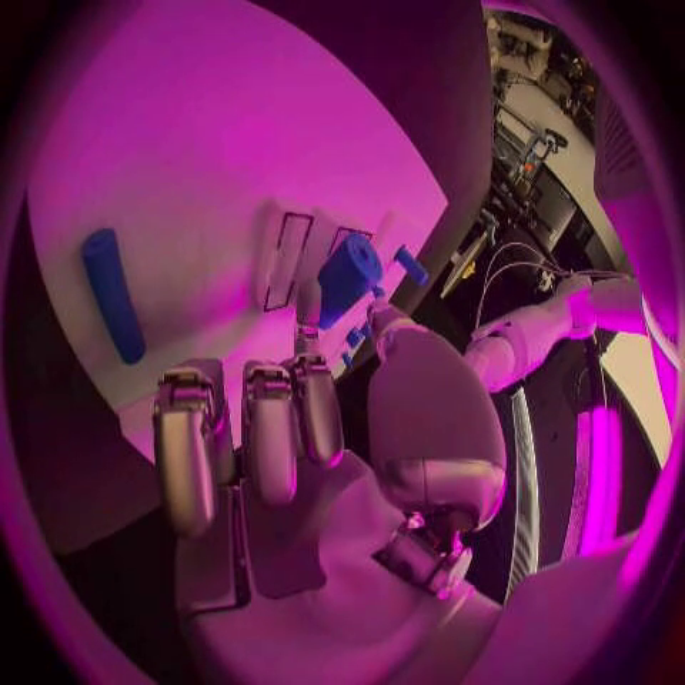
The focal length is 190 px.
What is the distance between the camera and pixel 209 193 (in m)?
0.061

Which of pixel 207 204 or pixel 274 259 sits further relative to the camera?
pixel 274 259

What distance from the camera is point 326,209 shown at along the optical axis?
114 millimetres

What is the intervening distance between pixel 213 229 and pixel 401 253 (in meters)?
0.198

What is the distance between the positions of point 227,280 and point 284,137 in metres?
0.068

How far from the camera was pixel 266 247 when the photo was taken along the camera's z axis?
100mm

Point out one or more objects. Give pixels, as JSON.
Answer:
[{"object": "long blue bar", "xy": [113, 293]}]

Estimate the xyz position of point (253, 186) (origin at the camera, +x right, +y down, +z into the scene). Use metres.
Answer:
(-0.040, -0.059, 0.074)

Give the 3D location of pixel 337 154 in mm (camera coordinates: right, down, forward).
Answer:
(0, -87, 90)

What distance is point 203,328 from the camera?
0.104m

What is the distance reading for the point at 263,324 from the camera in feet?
0.479

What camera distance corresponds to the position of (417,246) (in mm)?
267

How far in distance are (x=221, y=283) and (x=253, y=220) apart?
34 millimetres

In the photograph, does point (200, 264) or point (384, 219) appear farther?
point (384, 219)

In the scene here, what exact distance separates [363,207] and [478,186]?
1.279ft

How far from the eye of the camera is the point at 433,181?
17.5 cm

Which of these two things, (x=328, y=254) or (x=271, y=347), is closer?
(x=328, y=254)

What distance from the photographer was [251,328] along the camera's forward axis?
13.9cm
